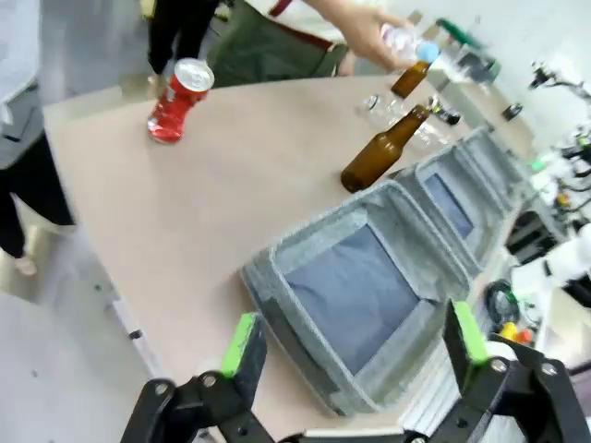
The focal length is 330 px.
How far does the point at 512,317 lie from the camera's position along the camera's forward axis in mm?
844

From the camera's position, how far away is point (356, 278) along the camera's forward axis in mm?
469

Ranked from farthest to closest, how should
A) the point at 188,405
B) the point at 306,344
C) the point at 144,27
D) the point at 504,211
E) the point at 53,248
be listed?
the point at 144,27
the point at 53,248
the point at 504,211
the point at 306,344
the point at 188,405

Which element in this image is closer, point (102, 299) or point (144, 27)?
point (102, 299)

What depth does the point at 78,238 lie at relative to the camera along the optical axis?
109.1cm

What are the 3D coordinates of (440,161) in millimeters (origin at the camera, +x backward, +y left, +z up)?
(-733, -342, 153)

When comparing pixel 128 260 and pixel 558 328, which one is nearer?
pixel 128 260

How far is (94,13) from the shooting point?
180.8 cm

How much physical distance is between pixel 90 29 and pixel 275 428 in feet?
8.21

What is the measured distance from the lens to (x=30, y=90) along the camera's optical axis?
0.51m

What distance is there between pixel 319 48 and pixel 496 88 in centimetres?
212.8

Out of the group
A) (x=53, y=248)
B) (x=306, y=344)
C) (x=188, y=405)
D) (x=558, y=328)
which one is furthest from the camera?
(x=53, y=248)

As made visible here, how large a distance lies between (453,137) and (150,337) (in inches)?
39.90

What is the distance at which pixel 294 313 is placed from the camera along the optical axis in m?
0.33

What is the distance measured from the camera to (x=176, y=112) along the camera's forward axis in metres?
0.41

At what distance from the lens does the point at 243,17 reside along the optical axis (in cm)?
67.9

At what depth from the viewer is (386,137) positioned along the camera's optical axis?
0.49 metres

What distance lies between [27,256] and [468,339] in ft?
4.20

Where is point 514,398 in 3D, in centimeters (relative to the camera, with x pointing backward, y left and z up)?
(-7.6, -6.6, -5.2)

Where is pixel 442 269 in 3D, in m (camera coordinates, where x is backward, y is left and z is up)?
(-0.493, -0.233, -0.069)

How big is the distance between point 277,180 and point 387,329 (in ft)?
0.90

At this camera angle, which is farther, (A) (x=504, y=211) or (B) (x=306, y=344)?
(A) (x=504, y=211)

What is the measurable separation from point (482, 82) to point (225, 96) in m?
2.05
